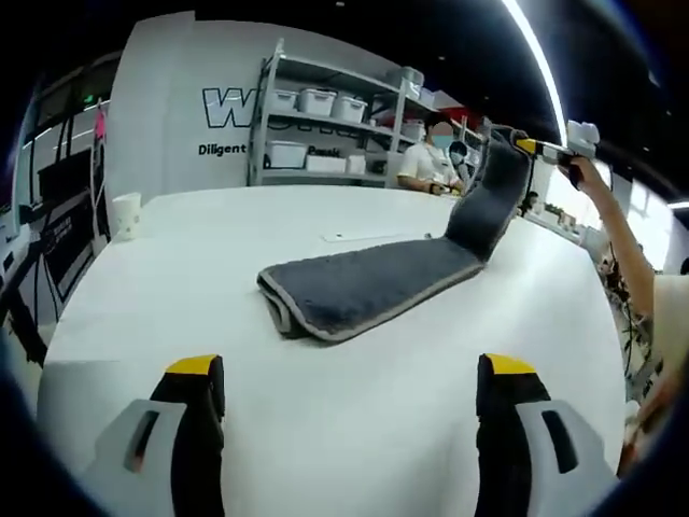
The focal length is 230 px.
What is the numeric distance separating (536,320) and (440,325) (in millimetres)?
186

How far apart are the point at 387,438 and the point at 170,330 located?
20.6 cm

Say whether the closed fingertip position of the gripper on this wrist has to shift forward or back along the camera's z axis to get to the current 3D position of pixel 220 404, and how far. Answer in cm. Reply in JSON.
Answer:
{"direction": "back", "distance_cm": 4.7}

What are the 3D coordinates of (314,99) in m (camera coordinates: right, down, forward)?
(-0.309, -1.442, 1.693)

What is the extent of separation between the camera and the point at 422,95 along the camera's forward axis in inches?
94.99

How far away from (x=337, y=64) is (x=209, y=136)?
1.797 m

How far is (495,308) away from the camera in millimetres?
273

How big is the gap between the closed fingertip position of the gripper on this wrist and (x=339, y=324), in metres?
0.072

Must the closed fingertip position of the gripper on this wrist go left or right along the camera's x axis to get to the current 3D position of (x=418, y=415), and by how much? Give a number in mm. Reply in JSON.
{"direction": "right", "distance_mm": 53}

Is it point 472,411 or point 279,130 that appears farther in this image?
point 279,130

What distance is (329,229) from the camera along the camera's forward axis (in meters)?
0.465

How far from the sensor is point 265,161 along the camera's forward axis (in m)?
2.033

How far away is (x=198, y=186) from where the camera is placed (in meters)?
1.936

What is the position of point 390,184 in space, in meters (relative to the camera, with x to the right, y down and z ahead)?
(0.349, -0.624, 1.841)

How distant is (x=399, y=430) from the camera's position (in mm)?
122

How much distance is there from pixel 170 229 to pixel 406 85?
300.2cm

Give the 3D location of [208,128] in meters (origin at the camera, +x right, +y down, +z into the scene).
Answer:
(-1.445, -1.333, 1.732)

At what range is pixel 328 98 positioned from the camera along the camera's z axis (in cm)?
173.5

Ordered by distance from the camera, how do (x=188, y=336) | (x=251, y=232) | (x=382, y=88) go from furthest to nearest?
(x=382, y=88)
(x=251, y=232)
(x=188, y=336)

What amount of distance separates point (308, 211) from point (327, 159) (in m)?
1.962

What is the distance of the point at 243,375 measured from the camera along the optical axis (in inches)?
5.68

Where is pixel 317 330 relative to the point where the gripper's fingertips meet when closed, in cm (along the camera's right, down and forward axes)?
(-2.4, 1.0, 6.0)

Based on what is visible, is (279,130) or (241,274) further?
(279,130)

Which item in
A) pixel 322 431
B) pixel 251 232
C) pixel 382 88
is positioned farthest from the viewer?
pixel 382 88

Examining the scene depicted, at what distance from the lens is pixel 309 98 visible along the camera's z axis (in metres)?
1.669

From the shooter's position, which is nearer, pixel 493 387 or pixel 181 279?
pixel 493 387

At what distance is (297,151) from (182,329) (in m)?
2.280
